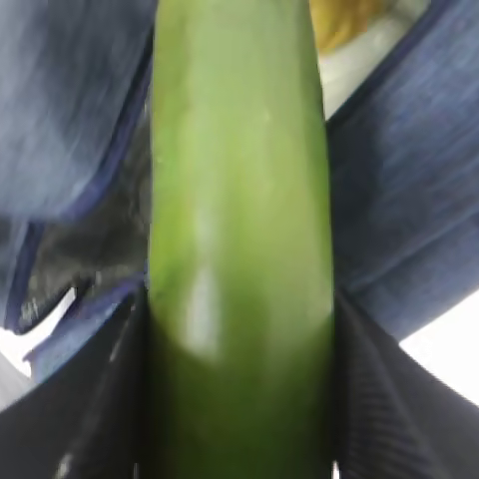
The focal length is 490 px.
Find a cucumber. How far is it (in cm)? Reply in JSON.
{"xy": [239, 250], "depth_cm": 9.0}
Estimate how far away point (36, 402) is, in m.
0.07
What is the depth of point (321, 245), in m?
0.10
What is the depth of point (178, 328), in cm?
9.3
